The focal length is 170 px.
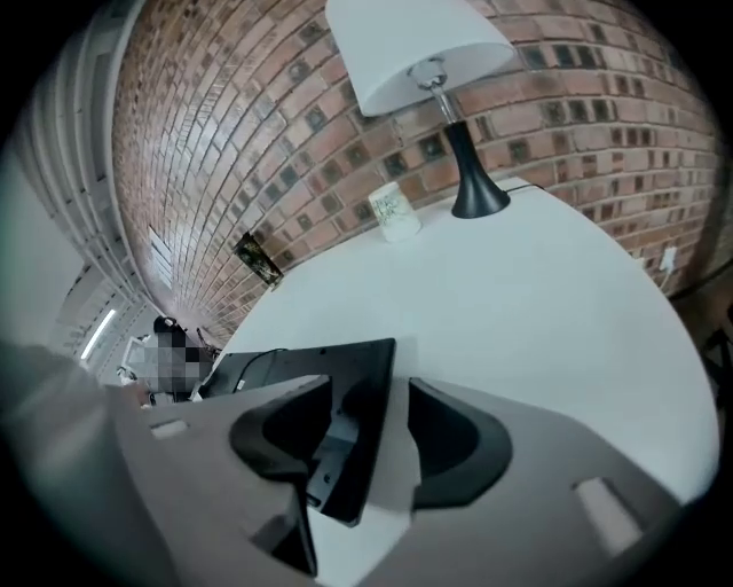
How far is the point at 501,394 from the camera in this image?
0.08 meters

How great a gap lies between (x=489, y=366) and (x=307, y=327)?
0.772 feet

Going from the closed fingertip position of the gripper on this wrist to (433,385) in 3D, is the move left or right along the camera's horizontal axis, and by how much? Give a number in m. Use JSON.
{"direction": "right", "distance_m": 0.045}

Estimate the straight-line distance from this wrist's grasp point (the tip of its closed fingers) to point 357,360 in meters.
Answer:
0.03

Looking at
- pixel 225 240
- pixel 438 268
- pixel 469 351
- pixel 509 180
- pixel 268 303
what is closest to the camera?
pixel 469 351

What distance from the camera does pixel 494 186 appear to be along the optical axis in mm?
200

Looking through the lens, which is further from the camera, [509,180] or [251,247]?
[251,247]

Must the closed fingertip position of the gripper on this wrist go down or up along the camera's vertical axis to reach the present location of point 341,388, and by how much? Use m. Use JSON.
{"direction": "down", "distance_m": 0.021}

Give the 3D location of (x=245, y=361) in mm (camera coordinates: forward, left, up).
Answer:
(239, 201, -114)

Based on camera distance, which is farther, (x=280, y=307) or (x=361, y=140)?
(x=280, y=307)

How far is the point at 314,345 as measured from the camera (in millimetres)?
213

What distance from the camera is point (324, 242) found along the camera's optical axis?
50.0cm

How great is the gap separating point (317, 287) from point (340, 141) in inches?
12.56

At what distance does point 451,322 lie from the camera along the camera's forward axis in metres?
0.14

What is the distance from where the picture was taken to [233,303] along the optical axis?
100.5 cm

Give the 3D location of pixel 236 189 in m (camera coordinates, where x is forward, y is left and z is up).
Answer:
(0.422, 0.417, 0.327)

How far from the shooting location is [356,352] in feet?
0.46

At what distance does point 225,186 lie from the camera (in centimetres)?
41.7

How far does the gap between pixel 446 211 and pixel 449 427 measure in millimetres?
326

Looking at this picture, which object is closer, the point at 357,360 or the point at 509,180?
the point at 357,360

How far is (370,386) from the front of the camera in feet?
0.36

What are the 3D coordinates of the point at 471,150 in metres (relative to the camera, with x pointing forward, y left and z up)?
(0.181, -0.146, 0.200)

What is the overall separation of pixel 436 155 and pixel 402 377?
0.39 metres

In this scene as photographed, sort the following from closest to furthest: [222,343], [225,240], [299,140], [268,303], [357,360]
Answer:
[357,360] → [299,140] → [268,303] → [225,240] → [222,343]

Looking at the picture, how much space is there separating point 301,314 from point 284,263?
394mm

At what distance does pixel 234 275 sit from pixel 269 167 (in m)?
0.64

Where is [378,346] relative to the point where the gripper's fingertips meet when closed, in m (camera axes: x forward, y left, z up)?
(0.027, -0.016, 0.010)
